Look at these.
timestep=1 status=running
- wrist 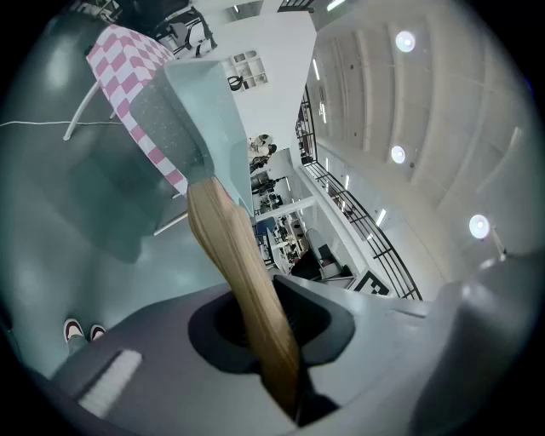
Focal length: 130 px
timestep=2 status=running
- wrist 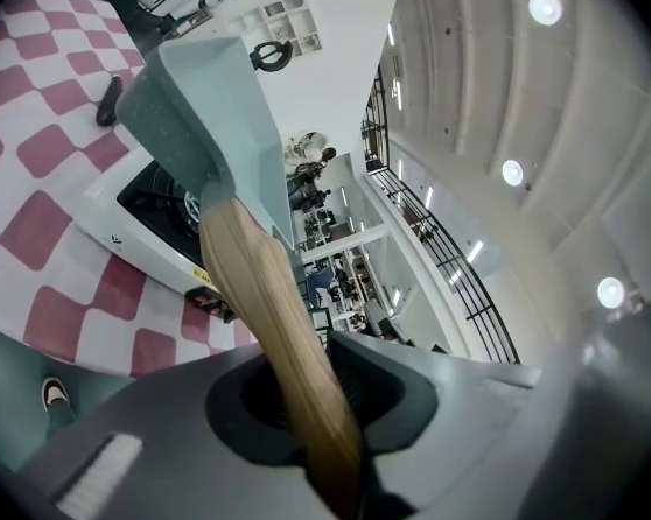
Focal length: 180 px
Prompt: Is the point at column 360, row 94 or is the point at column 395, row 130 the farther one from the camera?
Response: The point at column 395, row 130

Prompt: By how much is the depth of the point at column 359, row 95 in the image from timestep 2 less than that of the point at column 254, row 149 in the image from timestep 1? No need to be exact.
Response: 1.0 metres

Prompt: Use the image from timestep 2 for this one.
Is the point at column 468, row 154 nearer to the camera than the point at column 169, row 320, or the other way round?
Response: The point at column 169, row 320

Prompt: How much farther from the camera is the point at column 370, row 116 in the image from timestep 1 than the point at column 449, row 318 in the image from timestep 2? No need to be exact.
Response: 1.1 metres

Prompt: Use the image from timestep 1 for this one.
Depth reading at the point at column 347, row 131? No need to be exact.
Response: 6.0 metres

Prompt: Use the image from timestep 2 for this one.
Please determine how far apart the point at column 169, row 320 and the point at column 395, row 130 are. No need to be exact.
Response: 10.5 metres

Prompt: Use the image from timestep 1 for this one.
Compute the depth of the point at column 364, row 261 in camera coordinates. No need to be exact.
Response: 2.8 metres

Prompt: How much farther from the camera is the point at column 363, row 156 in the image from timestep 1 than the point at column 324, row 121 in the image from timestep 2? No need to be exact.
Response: 2.8 metres

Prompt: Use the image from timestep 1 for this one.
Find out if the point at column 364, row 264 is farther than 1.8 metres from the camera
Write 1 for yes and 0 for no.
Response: 1

